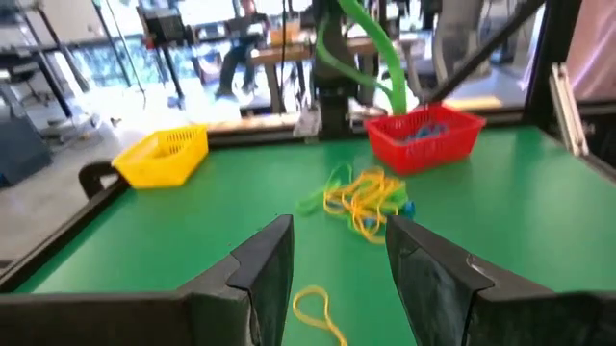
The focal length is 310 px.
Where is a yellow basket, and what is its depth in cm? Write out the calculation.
Location: (157, 163)
Edges: (116, 167), (207, 152)
Size in the image = √((207 − 116)² + (167 − 152)²) = 92 px
Physical size ≈ 15.8 cm
Depth = focal length × physical size ÷ size in the image = 310 × 15.8 ÷ 92 = 53.2 cm
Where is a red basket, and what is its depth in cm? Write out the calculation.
Location: (414, 155)
Edges: (374, 150), (484, 124)
Size in the image = √((484 − 374)² + (150 − 124)²) = 113 px
Physical size ≈ 16.5 cm
Depth = focal length × physical size ÷ size in the image = 310 × 16.5 ÷ 113 = 45.3 cm
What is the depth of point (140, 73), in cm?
388.8
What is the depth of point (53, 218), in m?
2.111
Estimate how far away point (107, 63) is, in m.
3.884
